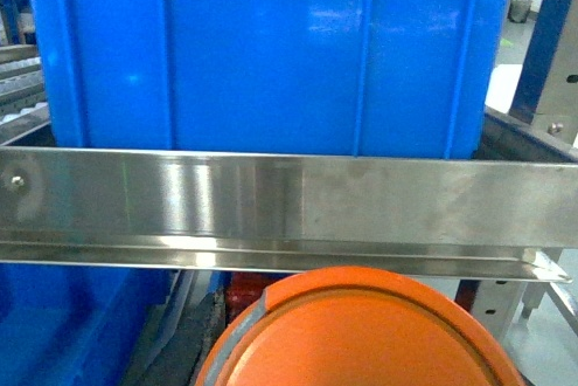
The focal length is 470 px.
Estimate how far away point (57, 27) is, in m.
0.314
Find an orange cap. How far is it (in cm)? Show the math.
Location: (366, 374)
Edge pixels: (202, 367), (515, 367)
Span in the image = 515 - 202 = 313 px
Physical span ≈ 4.3 cm
Depth = focal length * physical span / span in the image = 470 * 4.3 / 313 = 6.5 cm
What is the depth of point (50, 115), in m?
0.347
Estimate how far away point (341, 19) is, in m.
0.303
